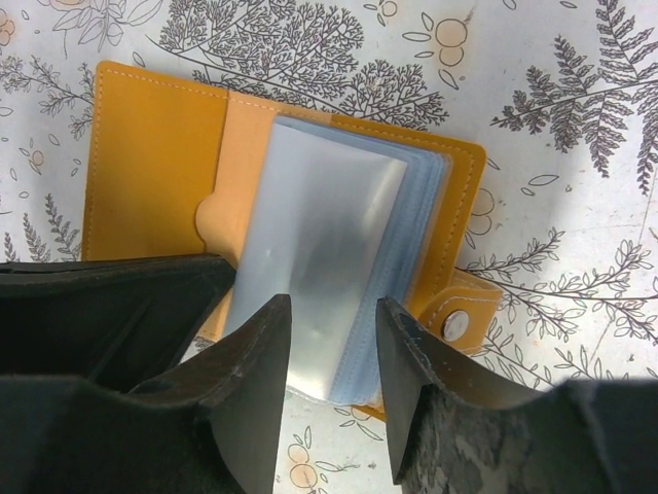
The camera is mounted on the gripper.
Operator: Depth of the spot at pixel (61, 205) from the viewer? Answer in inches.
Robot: 8.7
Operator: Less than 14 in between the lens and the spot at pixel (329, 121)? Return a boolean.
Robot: True
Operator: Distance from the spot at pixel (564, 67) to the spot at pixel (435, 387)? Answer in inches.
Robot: 4.9
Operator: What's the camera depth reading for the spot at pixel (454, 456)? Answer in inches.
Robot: 2.1
